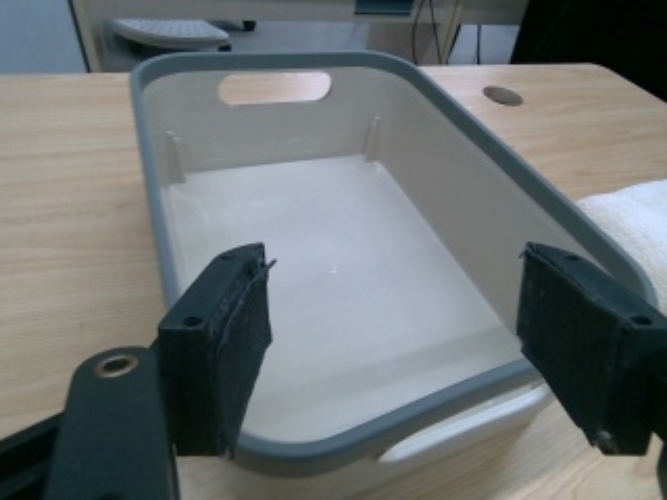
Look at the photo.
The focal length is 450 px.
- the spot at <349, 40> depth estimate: 212.6 centimeters.
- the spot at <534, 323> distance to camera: 9.1 centimeters.
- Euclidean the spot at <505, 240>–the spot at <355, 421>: 13.5 centimeters.
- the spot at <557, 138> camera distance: 47.0 centimeters.
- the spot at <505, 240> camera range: 26.5 centimeters.
